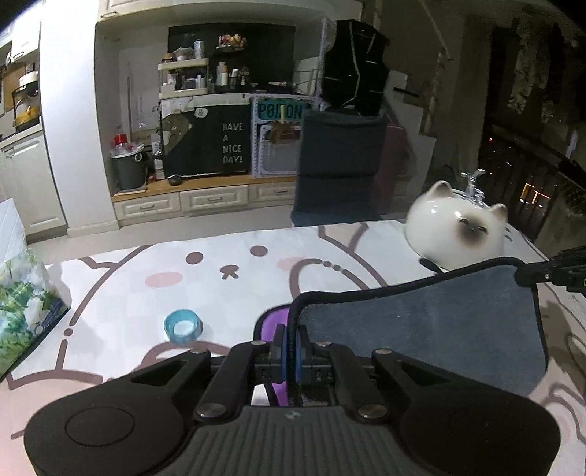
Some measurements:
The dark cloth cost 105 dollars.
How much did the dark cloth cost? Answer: 105 dollars
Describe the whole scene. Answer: A dark cloth is held up by black grippers over a table with a white and brown patterned cover. Also on the table are something purple with a dark edge, a small blue round object, a white animal-shaped object and a clear plastic bag with green and white contents. Behind the table are a dark chair and a counter with shelves and white cabinets.
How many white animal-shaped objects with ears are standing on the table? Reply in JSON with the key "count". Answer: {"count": 1}
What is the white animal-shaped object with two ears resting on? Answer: It is resting on the table, on top of the patterned tablecloth.
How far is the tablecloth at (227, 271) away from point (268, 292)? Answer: 6.3 cm.
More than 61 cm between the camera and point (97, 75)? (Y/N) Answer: Y.
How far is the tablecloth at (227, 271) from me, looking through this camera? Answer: 34.1 cm.
